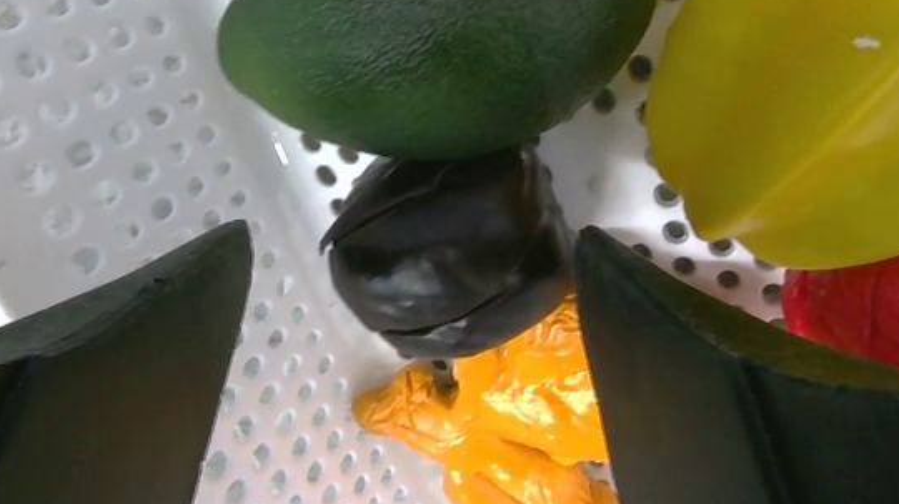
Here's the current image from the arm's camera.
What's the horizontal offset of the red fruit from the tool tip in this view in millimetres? right by 88 millimeters
